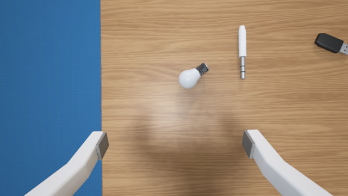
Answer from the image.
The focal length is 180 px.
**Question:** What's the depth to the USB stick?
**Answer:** 23 cm.

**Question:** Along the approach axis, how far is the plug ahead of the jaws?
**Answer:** 14 cm.

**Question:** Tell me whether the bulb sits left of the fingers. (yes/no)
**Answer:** No.

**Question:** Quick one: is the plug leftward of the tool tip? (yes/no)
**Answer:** No.

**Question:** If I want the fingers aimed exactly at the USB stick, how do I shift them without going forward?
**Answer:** 20 cm to the right, 5 cm up.

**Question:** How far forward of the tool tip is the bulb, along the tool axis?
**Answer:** 11 cm.

